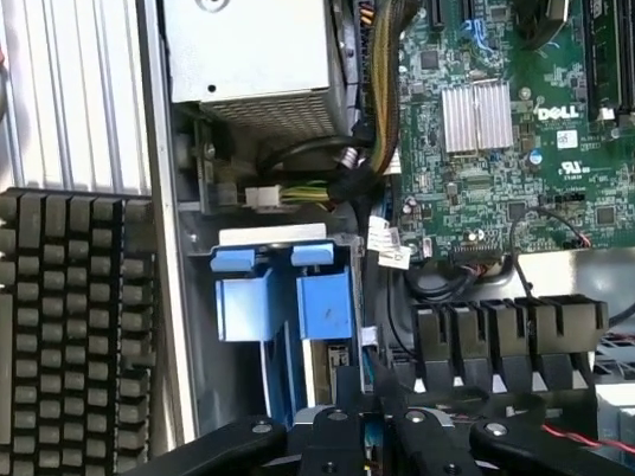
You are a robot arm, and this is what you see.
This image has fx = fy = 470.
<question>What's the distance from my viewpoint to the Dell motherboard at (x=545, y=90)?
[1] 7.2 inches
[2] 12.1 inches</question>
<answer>2</answer>
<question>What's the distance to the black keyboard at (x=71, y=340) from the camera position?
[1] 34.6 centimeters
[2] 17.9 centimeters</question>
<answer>1</answer>
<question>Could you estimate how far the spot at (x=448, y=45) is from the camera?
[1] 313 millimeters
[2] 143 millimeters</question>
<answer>1</answer>
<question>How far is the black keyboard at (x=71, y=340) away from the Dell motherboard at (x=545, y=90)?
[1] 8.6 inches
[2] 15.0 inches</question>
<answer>2</answer>
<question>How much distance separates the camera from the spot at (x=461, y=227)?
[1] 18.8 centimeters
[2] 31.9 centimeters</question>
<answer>2</answer>
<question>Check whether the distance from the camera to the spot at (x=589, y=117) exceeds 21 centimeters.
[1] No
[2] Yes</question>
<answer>2</answer>
